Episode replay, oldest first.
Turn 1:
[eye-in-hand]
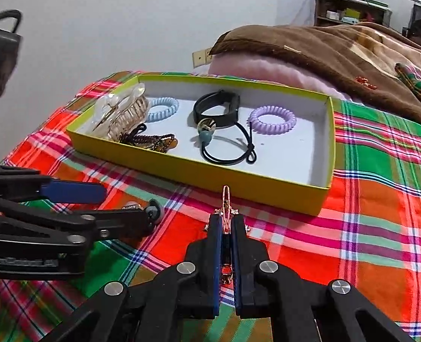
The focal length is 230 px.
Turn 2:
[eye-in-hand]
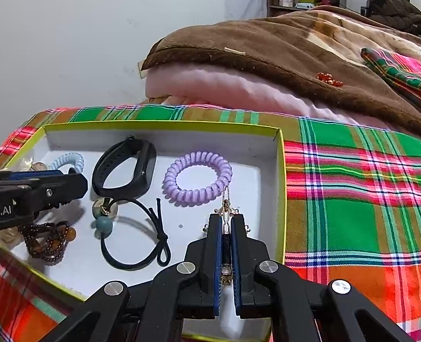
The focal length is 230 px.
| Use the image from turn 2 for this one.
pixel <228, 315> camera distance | 11.3 cm |
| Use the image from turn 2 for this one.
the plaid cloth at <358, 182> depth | 16.5 cm |
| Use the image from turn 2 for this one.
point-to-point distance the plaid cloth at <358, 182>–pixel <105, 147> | 24.4 cm |
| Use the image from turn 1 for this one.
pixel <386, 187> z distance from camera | 17.1 cm |
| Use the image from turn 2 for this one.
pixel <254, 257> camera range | 8.8 cm |
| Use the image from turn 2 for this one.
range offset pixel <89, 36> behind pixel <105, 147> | 54.2 cm |
